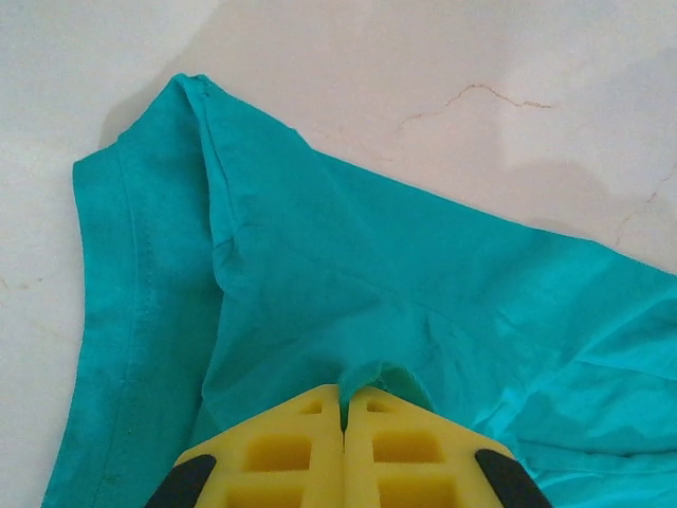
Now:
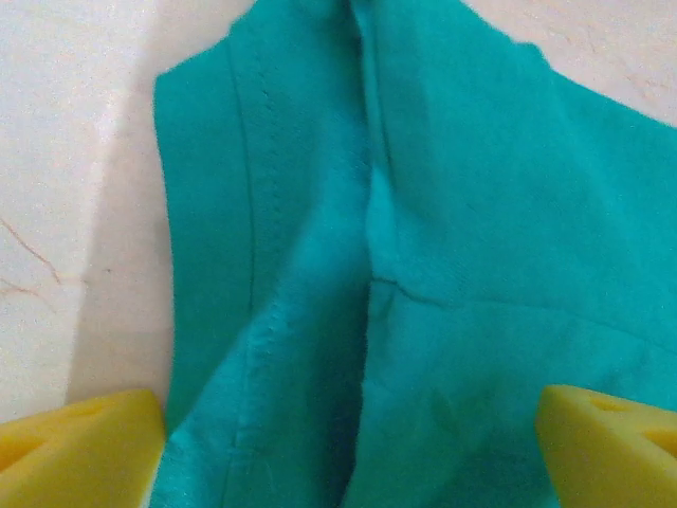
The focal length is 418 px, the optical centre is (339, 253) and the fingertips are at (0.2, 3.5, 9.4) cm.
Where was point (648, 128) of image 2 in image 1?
[374, 178]
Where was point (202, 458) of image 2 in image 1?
[104, 386]
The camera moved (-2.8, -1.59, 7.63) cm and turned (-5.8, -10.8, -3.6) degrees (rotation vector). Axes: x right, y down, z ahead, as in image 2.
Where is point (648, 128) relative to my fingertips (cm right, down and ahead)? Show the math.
Same point in image 1: (374, 178)
Lens distortion: small
Without the rotation = (374, 178) rotated by (5.8, 10.8, 3.6) degrees = (464, 135)
Disparity in x = 464 - 648 = -184 px
Pixels from centre = 464 - 339 = 125 px
Depth = (focal length × move right - pixels from centre × move ahead) / disparity = (418 × (-2.8) - 125 × 7.63) / (-184) = (-1170.4 - 953.75) / (-184) = -2124.15 / (-184) = 11.5 cm
Right of the camera ≈ 8.7 cm
Down from the camera ≈ -3.5 cm
Offset = (right, down, depth) - fingertips = (8.7, -3.5, 11.5) - (0.2, 3.5, 9.4) = (8.5, -7.0, 2.1) cm
Would the fingertips close on that exact spot? no
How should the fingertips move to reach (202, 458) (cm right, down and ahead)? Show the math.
Same point in image 1: (104, 386)
Lens distortion: small
Without the rotation = (104, 386) rotated by (5.8, 10.8, 3.6) degrees = (197, 321)
Disparity in y = 321 - 458 = -137 px
Pixels from centre = 321 - 253 = 68 px
Depth = (focal length × move down - pixels from centre × move ahead) / disparity = (418 × (-1.59) - 68 × 7.63) / (-137) = (-664.62 - 518.84) / (-137) = -1183.46 / (-137) = 8.6 cm
Right of the camera = (x - centre x) × depth / focal length = (202 - 339) × 8.6 / 418 = -2.8 cm
Down from the camera = (y - centre y) × depth / focal length = (458 - 253) × 8.6 / 418 = 4.2 cm
Offset = (right, down, depth) - fingertips = (-2.8, 4.2, 8.6) - (0.2, 3.5, 9.4) = (-3.0, 0.7, -0.8) cm
Would the fingertips close on that exact spot? maybe
